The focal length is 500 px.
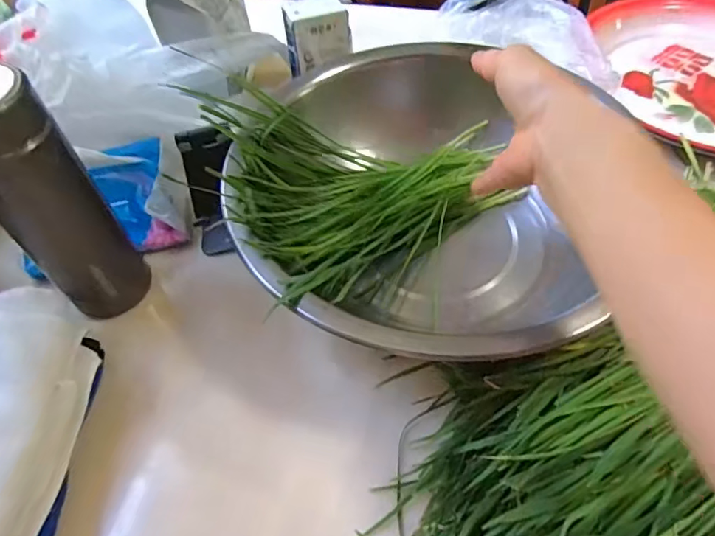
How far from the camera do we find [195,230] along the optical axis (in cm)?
47.1

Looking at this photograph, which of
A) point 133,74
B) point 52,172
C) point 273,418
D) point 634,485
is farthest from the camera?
point 133,74

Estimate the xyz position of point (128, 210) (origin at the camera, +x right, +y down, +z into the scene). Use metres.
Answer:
(-0.206, -0.053, 0.475)

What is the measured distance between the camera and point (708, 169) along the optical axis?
43.5 cm

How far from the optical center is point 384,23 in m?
0.655

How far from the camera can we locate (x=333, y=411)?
0.384 m

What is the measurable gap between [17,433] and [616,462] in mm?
363

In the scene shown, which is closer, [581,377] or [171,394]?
[581,377]

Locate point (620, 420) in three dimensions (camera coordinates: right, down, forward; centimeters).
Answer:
(16.2, 9.4, 30.1)

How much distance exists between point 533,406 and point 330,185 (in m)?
0.251

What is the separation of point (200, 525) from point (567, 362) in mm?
264

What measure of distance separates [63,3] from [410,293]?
43.1 centimetres

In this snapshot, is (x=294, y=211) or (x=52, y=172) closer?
(x=52, y=172)

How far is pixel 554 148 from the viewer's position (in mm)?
258

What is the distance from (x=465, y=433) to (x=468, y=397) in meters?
0.025

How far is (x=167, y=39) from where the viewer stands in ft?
1.660

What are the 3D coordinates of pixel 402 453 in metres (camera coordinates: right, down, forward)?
(0.032, 0.127, 0.350)

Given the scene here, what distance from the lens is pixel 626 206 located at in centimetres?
22.5

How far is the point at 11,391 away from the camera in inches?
13.19

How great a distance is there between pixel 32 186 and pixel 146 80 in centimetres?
17.0

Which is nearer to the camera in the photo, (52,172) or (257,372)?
(52,172)

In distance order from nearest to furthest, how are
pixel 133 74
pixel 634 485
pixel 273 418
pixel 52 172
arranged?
1. pixel 634 485
2. pixel 52 172
3. pixel 273 418
4. pixel 133 74

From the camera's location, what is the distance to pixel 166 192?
459 mm
